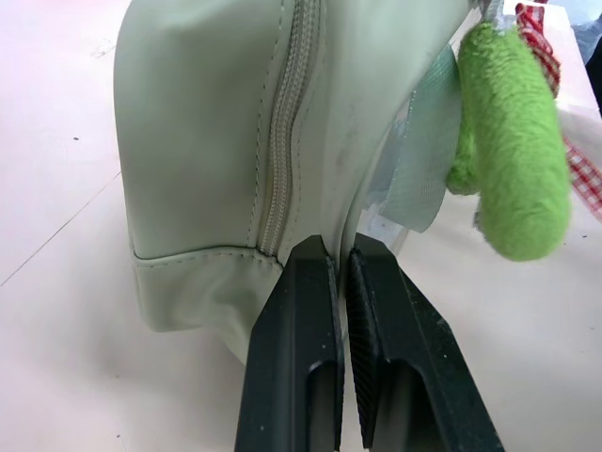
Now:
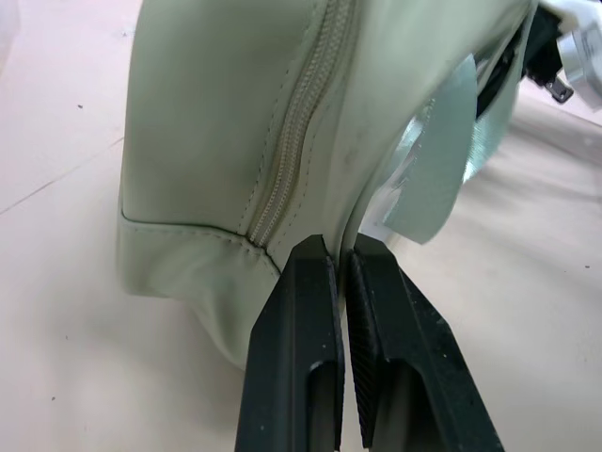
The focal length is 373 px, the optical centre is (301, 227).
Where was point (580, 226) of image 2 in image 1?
hidden
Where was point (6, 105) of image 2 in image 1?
out of view
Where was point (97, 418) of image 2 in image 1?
out of view
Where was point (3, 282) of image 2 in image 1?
out of view
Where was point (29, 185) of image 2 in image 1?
out of view
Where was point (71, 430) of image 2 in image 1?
out of view
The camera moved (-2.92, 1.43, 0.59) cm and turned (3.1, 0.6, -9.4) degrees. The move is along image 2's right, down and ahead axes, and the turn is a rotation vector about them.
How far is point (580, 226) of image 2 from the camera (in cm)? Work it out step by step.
In image 1: hidden, so can't triangulate
Estimated depth: about 29.3 cm
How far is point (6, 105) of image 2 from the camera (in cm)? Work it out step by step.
In image 1: out of view, so can't triangulate
Estimated depth: about 24.9 cm
